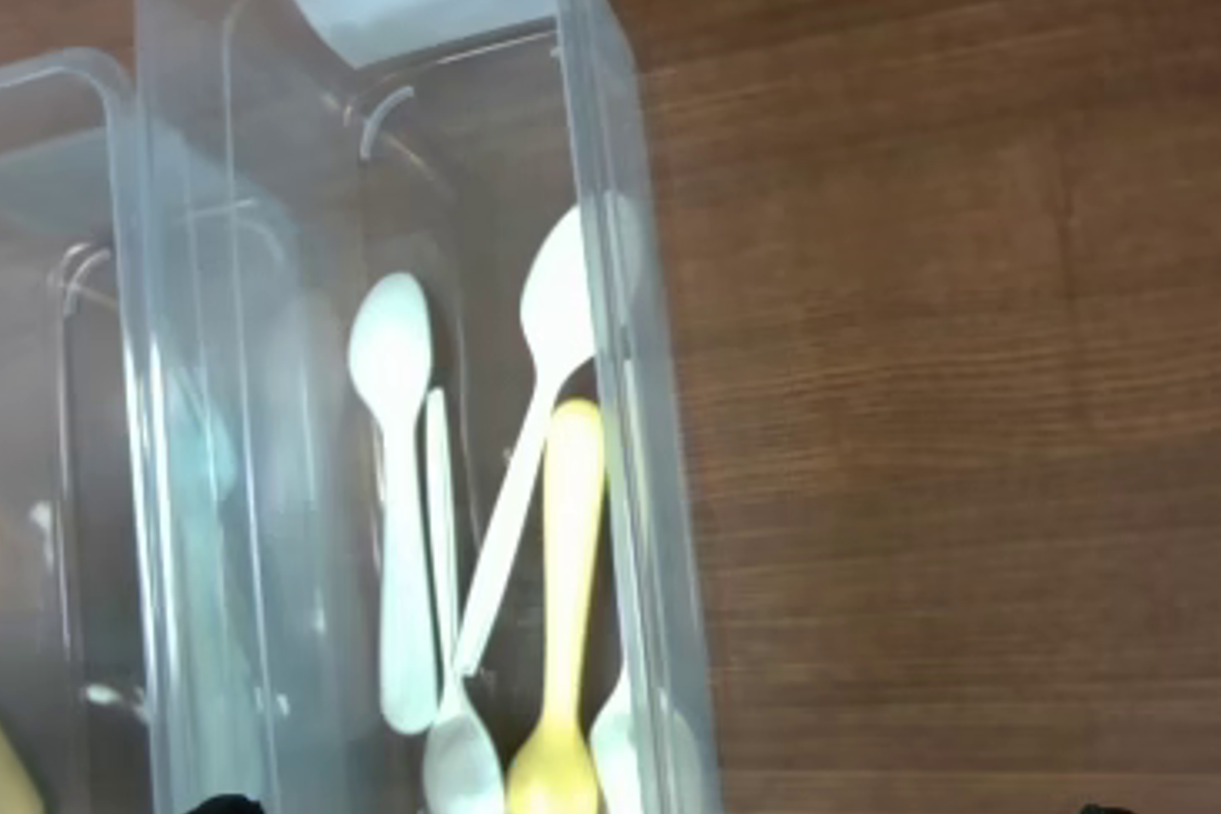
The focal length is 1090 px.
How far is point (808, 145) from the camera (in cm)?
35.7
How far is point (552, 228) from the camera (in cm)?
37.4
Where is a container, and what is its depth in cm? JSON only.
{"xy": [378, 115], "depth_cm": 39.7}
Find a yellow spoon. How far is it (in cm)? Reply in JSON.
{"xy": [555, 772], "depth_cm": 34.4}
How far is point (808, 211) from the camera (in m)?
0.35
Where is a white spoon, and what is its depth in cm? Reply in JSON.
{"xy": [391, 331], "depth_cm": 37.8}
